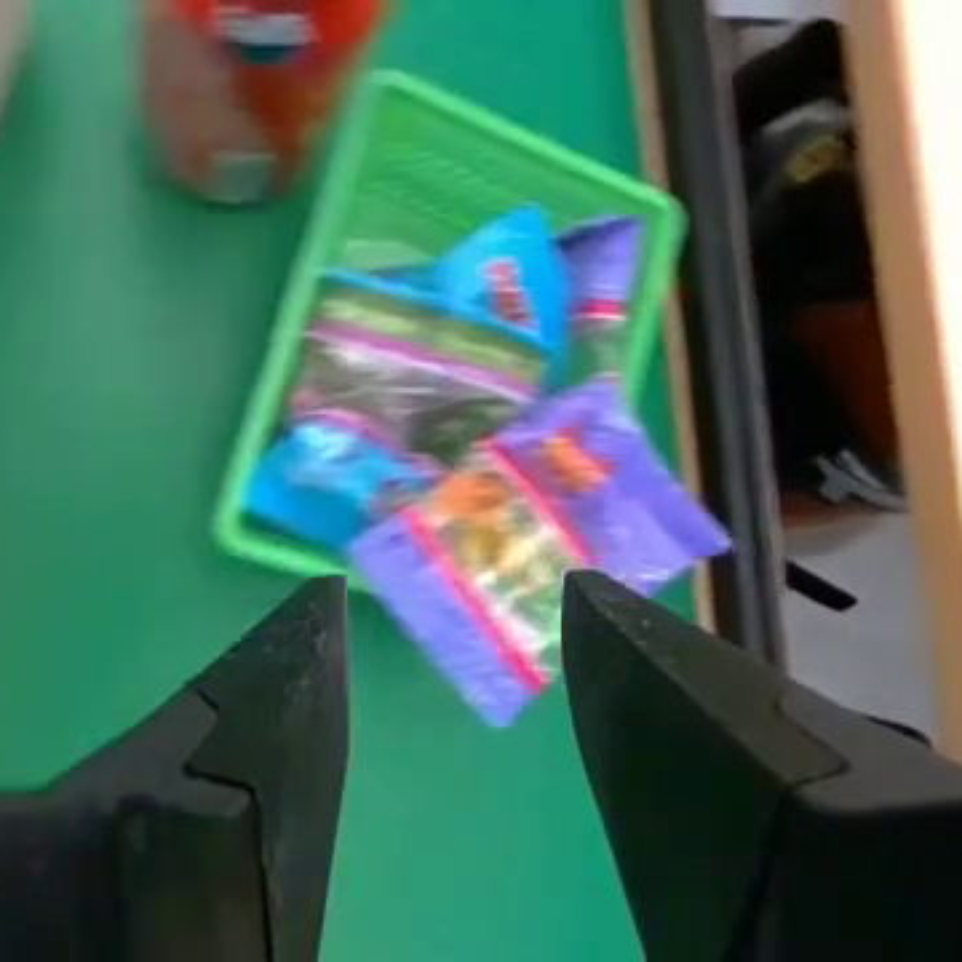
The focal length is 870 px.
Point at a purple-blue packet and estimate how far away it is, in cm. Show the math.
Location: (562, 498)
Edge pixels: (418, 642), (657, 458)
Size in the image = sqrt((657 - 418)**2 + (642 - 458)**2) = 302 px
Actual size ~ 8.9 cm
Depth = focal length * actual size / size in the image = 870 * 8.9 / 302 = 25.6 cm
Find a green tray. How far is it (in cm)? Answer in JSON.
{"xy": [442, 164], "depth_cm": 28.9}
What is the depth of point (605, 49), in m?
0.351
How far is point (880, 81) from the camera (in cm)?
37.4
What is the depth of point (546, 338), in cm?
27.7
